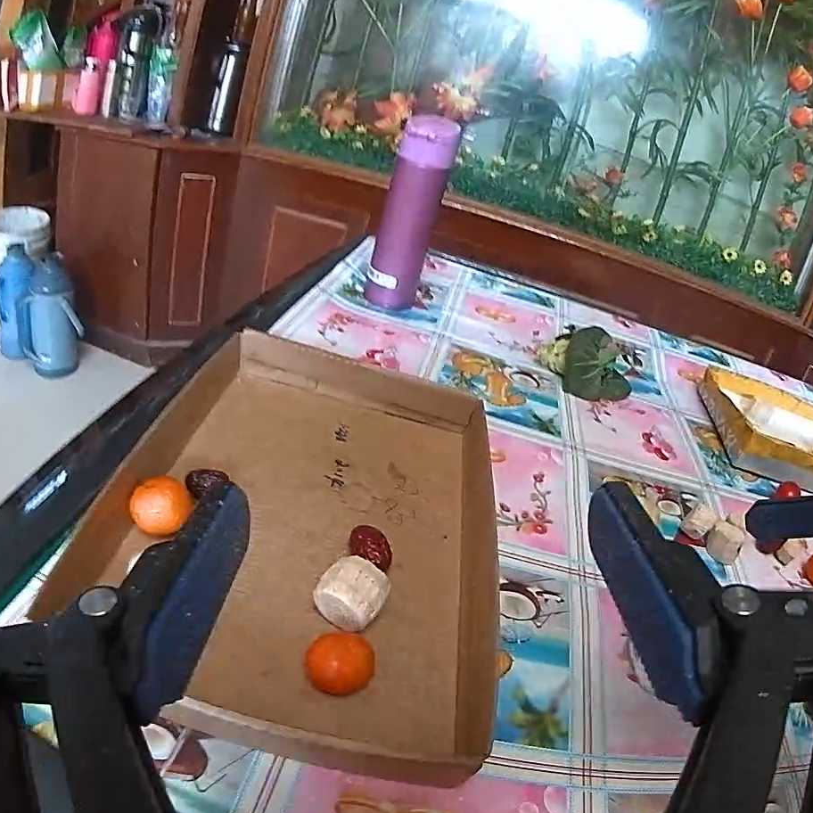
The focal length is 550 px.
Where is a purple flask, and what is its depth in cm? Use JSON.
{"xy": [430, 140], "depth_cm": 56.5}
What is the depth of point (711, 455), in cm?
52.9
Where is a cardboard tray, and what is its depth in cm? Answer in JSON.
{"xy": [331, 446], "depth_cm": 38.9}
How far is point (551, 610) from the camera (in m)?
0.303
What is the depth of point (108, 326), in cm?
160.3
